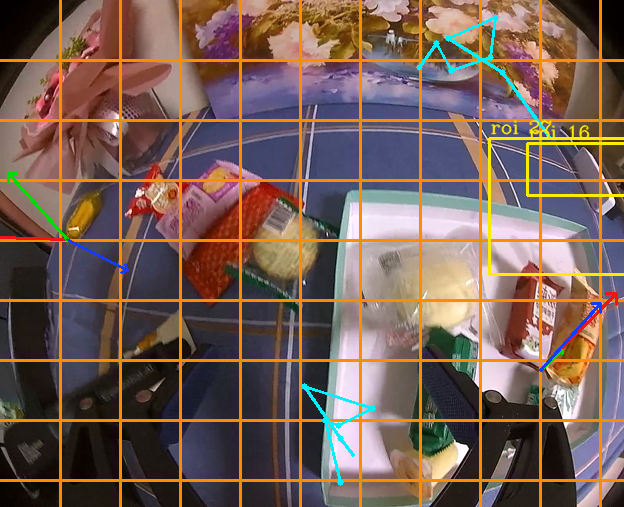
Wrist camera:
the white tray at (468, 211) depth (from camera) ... 17.2 centimeters
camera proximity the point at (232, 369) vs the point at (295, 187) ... the point at (232, 369)
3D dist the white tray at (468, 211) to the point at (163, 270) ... 29.8 centimeters
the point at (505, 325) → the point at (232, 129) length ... 39.6 centimeters
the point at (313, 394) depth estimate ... 15.8 centimeters
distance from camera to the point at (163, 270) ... 21.4 centimeters
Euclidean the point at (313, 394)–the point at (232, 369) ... 6.7 centimeters
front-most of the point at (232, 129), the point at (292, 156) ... the point at (292, 156)
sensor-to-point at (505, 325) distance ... 14.8 centimeters
